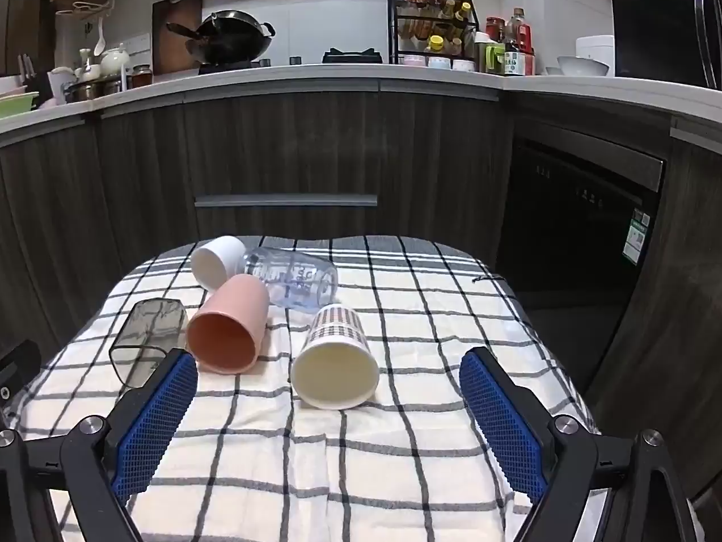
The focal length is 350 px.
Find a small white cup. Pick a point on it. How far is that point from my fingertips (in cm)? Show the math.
Where the fingertips would meet: pixel (330, 351), depth: about 12.9 cm
Small white cup: pixel (216, 260), depth: about 44.6 cm
Ahead = object depth - fingertip depth = 44.6 - 12.9 = 31.7 cm
Right of the fingertips: about -14.7 cm
Down from the fingertips: about -3.0 cm
Straight-line distance = sqrt(ahead^2 + right^2 + down^2) = sqrt(31.7^2 + (-14.7)^2 + (-3.0)^2) = 35.1 cm
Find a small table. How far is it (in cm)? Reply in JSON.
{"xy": [522, 319], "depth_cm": 39.3}
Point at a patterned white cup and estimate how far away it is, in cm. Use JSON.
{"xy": [337, 356], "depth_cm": 27.2}
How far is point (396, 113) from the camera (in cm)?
92.8
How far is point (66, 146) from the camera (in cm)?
85.4
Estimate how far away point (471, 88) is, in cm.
86.7
